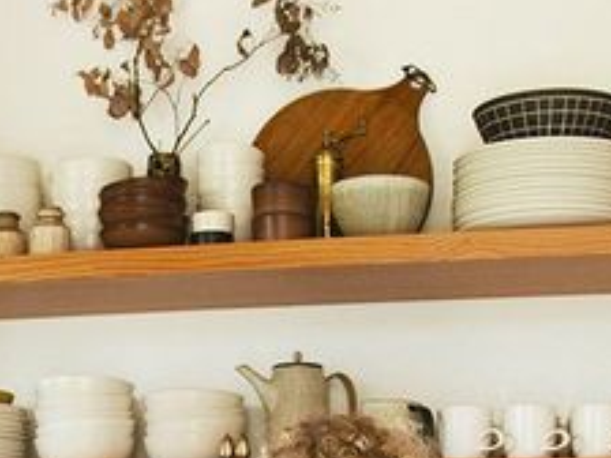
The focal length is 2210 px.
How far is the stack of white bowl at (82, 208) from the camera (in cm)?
380.9
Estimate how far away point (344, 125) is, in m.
3.793
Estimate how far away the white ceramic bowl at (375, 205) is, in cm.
355.1
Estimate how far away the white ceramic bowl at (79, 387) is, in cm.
363.5
